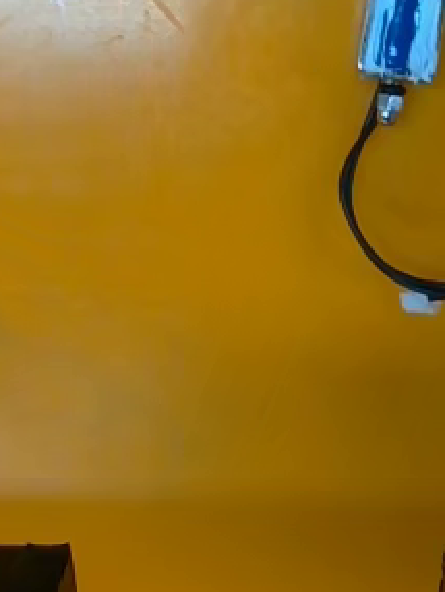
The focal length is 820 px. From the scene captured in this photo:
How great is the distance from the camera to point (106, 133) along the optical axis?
18.6 centimetres

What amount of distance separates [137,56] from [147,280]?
53mm

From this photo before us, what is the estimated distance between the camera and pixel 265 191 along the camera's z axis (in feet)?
0.61

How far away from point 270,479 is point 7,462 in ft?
0.22

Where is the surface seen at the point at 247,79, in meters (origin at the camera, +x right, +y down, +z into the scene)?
(0.006, -0.049, 0.179)

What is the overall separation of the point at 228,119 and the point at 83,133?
0.111 feet

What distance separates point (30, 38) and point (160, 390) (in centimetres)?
9.0

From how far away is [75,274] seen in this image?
0.650 feet

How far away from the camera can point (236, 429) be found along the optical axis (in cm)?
20.8

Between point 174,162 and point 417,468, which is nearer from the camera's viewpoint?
point 174,162

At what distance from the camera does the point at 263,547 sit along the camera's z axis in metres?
0.22

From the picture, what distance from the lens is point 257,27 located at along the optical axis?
175 mm

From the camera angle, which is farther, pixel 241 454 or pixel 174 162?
pixel 241 454

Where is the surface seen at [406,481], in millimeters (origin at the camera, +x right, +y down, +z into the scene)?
(46, 46, 209)

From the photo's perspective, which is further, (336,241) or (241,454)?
(241,454)

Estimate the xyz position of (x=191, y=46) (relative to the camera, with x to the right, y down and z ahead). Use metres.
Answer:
(-0.007, -0.056, 0.177)

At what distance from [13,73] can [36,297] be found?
0.05 metres

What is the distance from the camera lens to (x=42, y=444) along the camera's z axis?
0.704 feet

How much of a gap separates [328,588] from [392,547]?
0.02 m

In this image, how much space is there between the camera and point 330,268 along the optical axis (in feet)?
0.63

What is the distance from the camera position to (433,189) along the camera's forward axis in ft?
0.60
